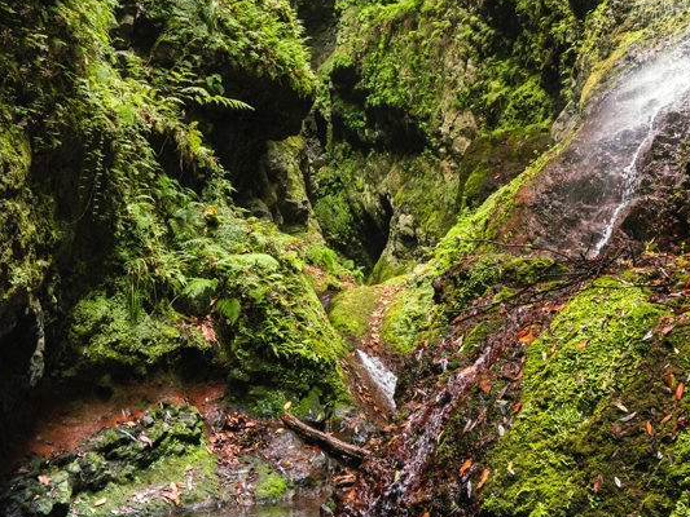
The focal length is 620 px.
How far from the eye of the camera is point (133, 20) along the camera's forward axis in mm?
11137

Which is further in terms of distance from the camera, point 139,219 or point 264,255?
point 264,255

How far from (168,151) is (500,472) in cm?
792

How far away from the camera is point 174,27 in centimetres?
1138

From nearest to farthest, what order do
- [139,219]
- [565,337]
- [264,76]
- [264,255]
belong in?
[565,337] < [139,219] < [264,255] < [264,76]

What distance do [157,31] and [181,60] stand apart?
2.14 ft

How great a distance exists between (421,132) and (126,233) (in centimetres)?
1144

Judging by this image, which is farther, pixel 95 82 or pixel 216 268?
pixel 216 268

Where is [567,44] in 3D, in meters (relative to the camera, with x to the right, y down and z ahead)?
(4.77, -4.57, 13.02)

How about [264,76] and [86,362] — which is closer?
[86,362]

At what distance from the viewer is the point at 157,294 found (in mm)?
8316

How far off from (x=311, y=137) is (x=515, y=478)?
20.0m

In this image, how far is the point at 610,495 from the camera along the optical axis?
3.12 m

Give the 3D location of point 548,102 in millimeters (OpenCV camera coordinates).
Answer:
(4533, -3468, 13572)

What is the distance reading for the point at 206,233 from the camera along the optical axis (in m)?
10.0

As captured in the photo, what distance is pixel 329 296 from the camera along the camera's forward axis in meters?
13.9

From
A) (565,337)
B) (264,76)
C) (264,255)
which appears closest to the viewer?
(565,337)

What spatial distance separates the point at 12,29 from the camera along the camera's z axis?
5056 mm

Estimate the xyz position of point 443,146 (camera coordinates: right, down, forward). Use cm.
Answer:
(273, -308, 1694)

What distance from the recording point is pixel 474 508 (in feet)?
12.6

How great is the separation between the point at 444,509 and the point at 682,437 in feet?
5.53

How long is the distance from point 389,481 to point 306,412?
4121 millimetres

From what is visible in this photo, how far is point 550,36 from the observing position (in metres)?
13.6
